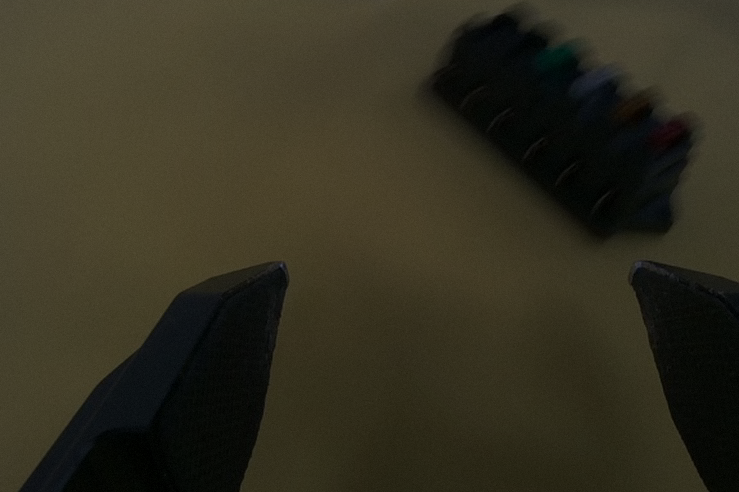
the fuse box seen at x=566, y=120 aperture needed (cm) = 4.7
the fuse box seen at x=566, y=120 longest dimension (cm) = 10.0
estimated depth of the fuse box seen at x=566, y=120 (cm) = 17.1
